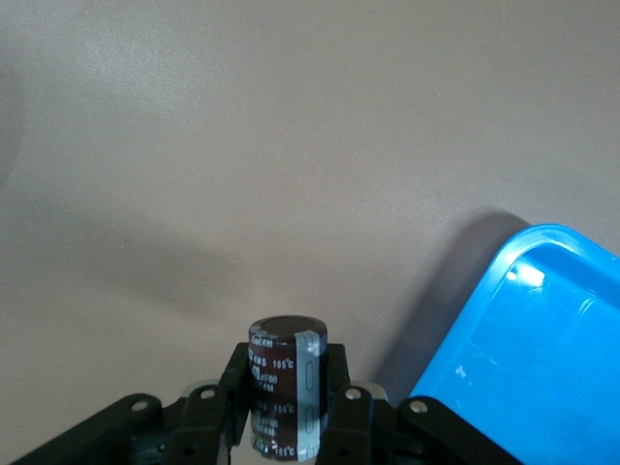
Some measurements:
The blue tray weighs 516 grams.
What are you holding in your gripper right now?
I'm holding a dark brown cylindrical capacitor with a pale stripe and light printing.
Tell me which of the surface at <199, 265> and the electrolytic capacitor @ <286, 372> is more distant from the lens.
Measured from the camera, the farther of the surface at <199, 265> and the electrolytic capacitor @ <286, 372> is the surface at <199, 265>.
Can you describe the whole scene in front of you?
My black gripper fingers are at the bottom of the view, holding a dark cylindrical capacitor upright. A shiny blue plastic tray is partly visible at the lower right, casting a shadow on a plain greyish-beige surface. The rest of the surface is empty apart from some soft shadows.
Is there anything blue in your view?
Yes, there is something bright blue at the lower right.
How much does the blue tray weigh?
The blue tray weighs 516 grams.
